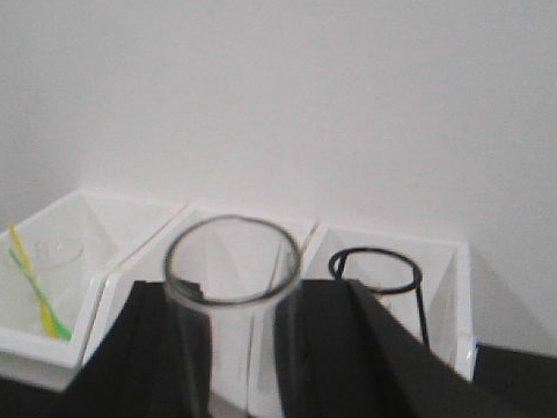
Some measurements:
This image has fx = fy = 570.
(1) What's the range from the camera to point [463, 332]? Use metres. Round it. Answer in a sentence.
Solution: From the lens, point [463, 332] is about 0.46 metres away.
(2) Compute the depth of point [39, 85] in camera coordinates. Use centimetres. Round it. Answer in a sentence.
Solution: From where the picture was taken, point [39, 85] is about 69 centimetres away.
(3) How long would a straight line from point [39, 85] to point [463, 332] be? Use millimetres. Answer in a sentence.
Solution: The actual distance between point [39, 85] and point [463, 332] is close to 549 millimetres.
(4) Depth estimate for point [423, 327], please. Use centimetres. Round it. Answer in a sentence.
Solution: The camera sees point [423, 327] at a depth of 55 centimetres.
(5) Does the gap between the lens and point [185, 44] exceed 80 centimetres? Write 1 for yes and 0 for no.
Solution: 0
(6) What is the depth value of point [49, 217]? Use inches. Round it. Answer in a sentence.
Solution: From the lens, point [49, 217] is about 26 inches away.
